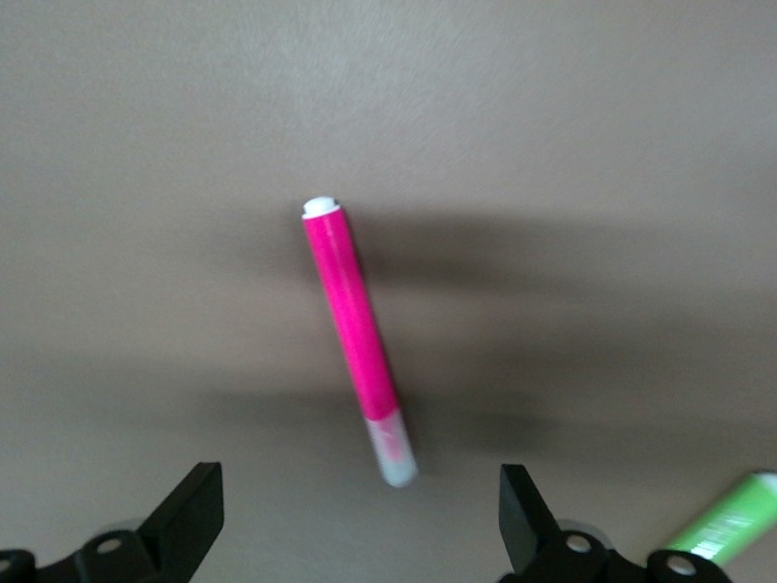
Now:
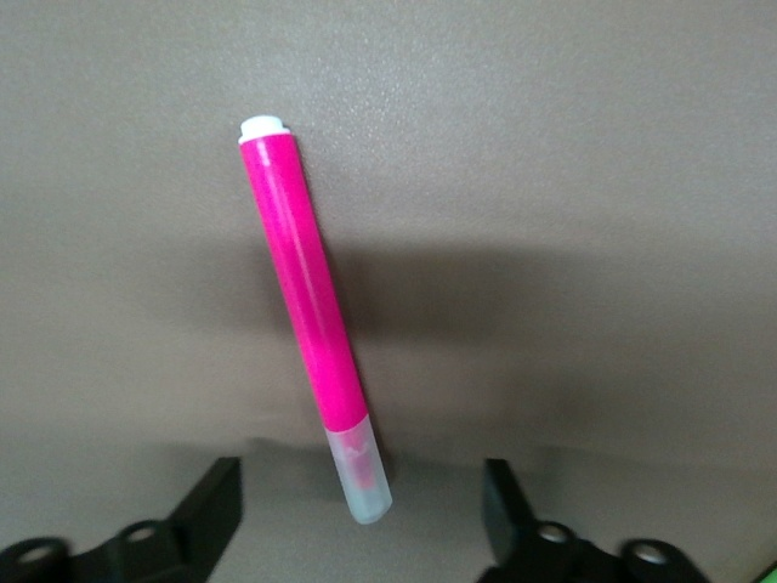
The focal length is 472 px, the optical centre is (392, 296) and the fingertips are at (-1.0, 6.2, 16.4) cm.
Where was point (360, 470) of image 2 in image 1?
[391, 447]
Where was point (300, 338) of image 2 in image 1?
[348, 353]
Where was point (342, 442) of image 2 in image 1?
[378, 428]
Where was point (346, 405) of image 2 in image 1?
[381, 399]
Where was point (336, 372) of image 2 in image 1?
[375, 374]
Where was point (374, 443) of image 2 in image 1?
[400, 420]
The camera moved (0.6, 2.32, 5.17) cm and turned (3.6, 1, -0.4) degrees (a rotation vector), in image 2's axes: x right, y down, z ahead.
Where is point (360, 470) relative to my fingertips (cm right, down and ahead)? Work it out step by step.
Match in image 1: (391, 447)
Lens distortion: small
Without the rotation = (391, 447) rotated by (-3.6, -1, 0.4) degrees = (381, 480)
Disparity in x = 381 − 360 = 21 px
Pixels from centre = 381 − 392 = -11 px
Depth = (focal length × move right − pixels from centre × move ahead) ÷ disparity = (472 × 0.6 − (-11) × 5.17) ÷ 21 = (283.2 − (-56.87)) ÷ 21 = 340.07 ÷ 21 = 16.2 cm
Right of the camera = (x − centre x) × depth ÷ focal length = (360 − 392) × 16.2 ÷ 472 = -1.1 cm
Down from the camera = (y − centre y) × depth ÷ focal length = (470 − 296) × 16.2 ÷ 472 = 6.0 cm
From the fingertips = (right, down, depth) − fingertips = (-1.1, 6.0, 16.2) − (-1.0, 6.2, 16.4) = (-0.1, -0.2, -0.2) cm
Between the fingers? yes
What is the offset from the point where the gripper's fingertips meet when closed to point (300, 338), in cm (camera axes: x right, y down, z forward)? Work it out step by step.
Match in image 1: (348, 353)
Lens distortion: small
Without the rotation = (348, 353) rotated by (-3.6, -1, 0.4) degrees = (339, 383)
Disparity in y = 383 − 338 = 45 px
Pixels from centre = 383 − 296 = 87 px
Depth = (focal length × move down − pixels from centre × move ahead) ÷ disparity = (472 × 2.32 − 87 × 5.17) ÷ 45 = (1095.04 − 449.79) ÷ 45 = 645.25 ÷ 45 = 14.3 cm
Right of the camera = (x − centre x) × depth ÷ focal length = (300 − 392) × 14.3 ÷ 472 = -2.8 cm
Down from the camera = (y − centre y) × depth ÷ focal length = (338 − 296) × 14.3 ÷ 472 = 1.3 cm
From the fingertips = (right, down, depth) − fingertips = (-2.8, 1.3, 14.3) − (-1.0, 6.2, 16.4) = (-1.8, -4.9, -2.1) cm
Between the fingers? no
